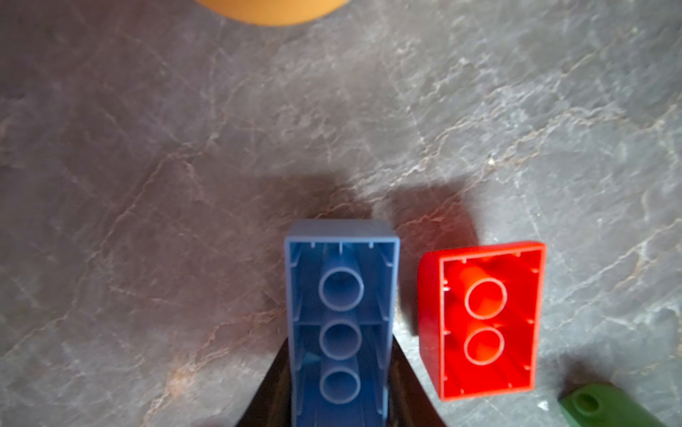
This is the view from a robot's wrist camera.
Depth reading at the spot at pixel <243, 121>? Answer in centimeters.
8.2
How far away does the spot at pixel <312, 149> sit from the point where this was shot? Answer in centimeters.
8.4
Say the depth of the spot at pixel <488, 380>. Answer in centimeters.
8.2
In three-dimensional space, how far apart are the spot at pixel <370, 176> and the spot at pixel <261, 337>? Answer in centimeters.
7.5
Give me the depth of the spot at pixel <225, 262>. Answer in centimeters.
9.2
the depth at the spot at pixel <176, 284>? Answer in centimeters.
9.3
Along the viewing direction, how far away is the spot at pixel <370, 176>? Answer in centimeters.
8.7
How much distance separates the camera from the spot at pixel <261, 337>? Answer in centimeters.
9.9
